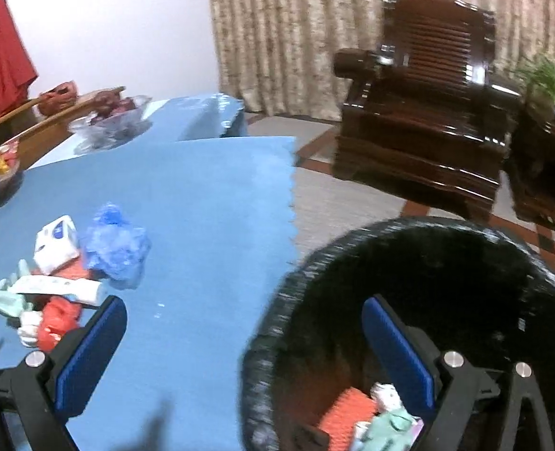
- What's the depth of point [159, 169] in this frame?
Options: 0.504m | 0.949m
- 0.504m
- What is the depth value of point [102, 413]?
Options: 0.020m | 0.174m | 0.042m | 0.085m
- 0.174m
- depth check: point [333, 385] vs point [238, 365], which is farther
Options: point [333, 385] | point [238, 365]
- point [333, 385]
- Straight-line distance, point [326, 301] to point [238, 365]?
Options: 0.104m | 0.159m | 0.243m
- 0.104m
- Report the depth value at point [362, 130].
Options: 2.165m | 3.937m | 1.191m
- 1.191m
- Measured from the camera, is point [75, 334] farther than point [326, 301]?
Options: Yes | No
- No
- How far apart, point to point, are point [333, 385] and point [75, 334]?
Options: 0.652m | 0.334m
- 0.334m
